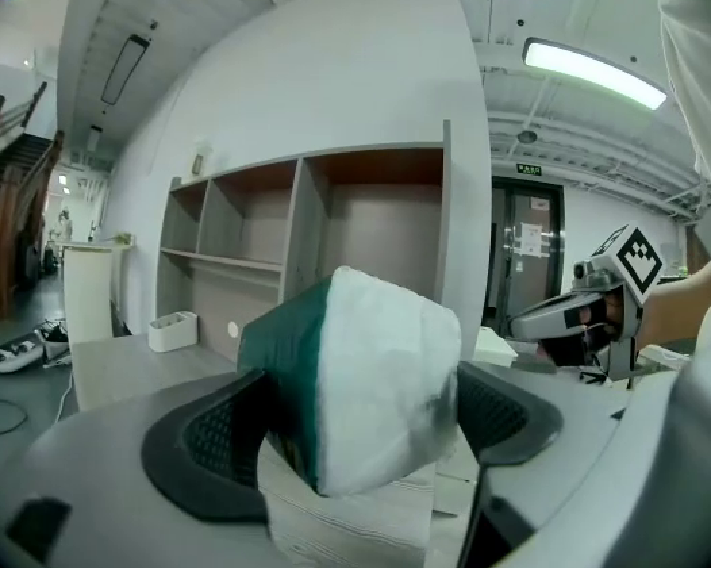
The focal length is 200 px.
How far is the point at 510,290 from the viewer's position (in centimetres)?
235.7

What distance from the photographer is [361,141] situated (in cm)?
42.6

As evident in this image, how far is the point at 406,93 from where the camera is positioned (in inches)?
15.08

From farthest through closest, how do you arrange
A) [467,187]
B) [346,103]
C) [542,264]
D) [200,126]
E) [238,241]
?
[542,264] → [200,126] → [238,241] → [346,103] → [467,187]

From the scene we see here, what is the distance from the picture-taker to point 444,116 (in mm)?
359

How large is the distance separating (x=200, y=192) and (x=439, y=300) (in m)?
0.762

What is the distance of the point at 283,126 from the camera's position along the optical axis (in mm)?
512

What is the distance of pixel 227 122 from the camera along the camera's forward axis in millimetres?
623

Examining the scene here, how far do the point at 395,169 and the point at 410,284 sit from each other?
0.226m

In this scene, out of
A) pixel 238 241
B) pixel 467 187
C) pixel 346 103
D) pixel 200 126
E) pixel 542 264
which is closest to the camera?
pixel 467 187

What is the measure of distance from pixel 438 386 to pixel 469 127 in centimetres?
51.4

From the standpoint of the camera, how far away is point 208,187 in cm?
43.7

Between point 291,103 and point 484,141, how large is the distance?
589 mm

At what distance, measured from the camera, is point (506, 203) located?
232.1 centimetres

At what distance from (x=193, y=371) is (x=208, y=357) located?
9.5cm

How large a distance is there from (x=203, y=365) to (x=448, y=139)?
0.819 metres

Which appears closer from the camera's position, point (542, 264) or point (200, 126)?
point (200, 126)

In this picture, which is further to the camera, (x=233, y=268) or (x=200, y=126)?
(x=200, y=126)

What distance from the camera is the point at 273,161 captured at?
0.353 m

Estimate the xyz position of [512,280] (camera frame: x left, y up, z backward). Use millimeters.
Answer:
(-2108, 19, -2337)

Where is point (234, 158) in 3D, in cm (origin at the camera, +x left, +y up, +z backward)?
(43.6, 44.3, -59.0)

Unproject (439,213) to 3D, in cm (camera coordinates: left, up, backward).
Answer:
(-17.0, 14.1, -37.6)

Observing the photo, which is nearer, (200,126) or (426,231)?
(426,231)
